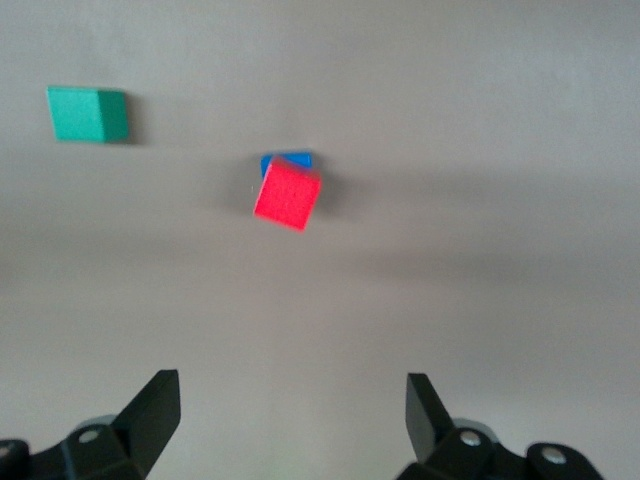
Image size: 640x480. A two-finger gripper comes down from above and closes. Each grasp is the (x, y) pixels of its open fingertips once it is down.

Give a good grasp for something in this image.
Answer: [[255, 174], [325, 198]]

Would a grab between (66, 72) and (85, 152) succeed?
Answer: Yes

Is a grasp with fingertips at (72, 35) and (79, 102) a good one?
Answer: No

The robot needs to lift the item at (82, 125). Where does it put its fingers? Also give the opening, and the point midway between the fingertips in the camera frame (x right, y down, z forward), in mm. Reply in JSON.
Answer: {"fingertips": [[90, 74], [98, 152]], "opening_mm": 76, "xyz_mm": [-232, -130, 391]}

